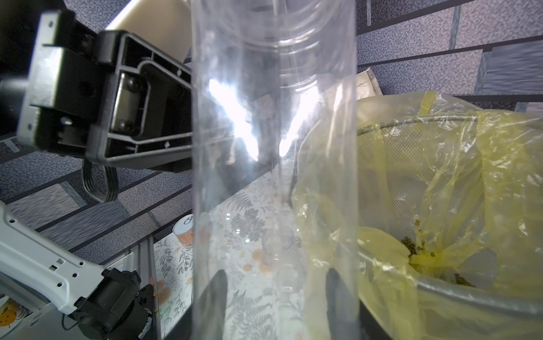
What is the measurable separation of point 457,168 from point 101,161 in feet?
1.180

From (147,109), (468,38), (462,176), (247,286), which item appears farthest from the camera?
(468,38)

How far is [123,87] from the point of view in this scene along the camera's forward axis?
0.337 feet

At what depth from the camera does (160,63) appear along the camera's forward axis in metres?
0.109

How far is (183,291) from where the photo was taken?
461 millimetres

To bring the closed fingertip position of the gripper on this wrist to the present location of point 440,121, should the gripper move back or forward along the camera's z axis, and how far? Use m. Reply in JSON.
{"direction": "forward", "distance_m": 0.155}

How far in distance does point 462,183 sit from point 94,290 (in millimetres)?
584

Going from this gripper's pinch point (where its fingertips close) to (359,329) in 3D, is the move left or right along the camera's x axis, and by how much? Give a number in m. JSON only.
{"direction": "right", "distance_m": 0.026}

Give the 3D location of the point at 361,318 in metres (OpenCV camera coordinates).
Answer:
(0.030, 0.046, 0.064)

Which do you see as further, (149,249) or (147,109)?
(149,249)

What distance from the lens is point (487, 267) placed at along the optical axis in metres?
0.228

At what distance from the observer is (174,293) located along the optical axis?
464 millimetres

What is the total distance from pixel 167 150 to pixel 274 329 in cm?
9.4

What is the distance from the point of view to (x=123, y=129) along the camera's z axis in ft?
0.346

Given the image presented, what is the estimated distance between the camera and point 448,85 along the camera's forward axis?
1.467 ft

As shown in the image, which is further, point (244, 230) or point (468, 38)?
point (468, 38)

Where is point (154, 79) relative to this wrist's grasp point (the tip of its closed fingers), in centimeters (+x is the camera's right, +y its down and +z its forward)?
(-6.9, -10.0, 1.2)

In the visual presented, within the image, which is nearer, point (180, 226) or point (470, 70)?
point (470, 70)

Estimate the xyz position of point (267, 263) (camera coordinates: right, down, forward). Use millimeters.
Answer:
(-2, 28, 63)

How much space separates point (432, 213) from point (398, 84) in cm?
39.7

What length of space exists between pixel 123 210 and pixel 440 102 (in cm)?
81.1

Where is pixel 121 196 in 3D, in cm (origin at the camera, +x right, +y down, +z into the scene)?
(-47.7, 7.2, 59.1)

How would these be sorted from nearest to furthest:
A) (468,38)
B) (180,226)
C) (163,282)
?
(468,38) < (163,282) < (180,226)

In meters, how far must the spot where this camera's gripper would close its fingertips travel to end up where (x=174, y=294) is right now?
0.497

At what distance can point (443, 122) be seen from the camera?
24.8 centimetres

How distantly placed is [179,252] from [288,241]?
2.053ft

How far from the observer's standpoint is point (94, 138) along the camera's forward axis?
0.104m
